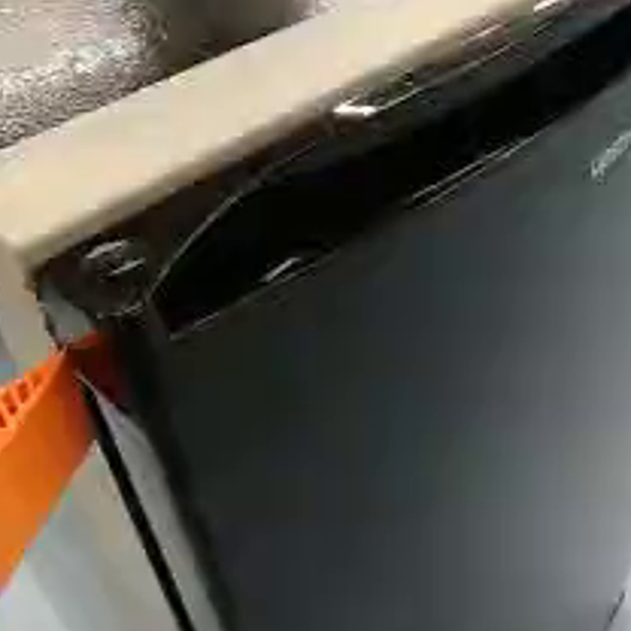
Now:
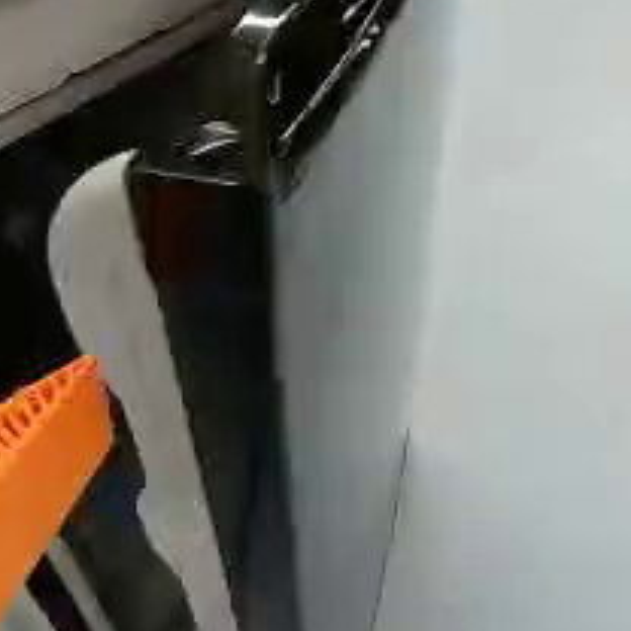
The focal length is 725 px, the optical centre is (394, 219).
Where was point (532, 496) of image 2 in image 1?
out of view
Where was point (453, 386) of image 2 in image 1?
out of view
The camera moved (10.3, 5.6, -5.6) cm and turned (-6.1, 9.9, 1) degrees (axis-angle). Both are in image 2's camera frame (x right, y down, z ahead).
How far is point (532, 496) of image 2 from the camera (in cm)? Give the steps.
Same point in image 1: out of view, so can't triangulate
Depth ≈ 92.2 cm
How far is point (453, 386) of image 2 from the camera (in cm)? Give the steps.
Same point in image 1: out of view, so can't triangulate
Depth ≈ 103.9 cm
